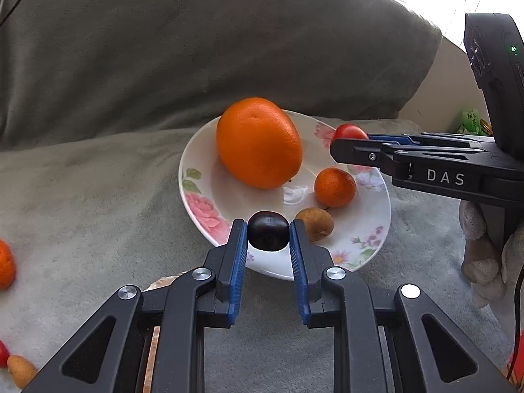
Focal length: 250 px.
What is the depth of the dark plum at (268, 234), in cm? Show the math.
True size ~ 2.1 cm
Edge pixels: (268, 211), (268, 251)
Apparent size = 251 - 211 = 40 px
Distance = focal length * true size / apparent size = 250 * 2.1 / 40 = 13.1 cm
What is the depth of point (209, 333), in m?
0.124
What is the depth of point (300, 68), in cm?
28.6
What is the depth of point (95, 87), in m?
0.202
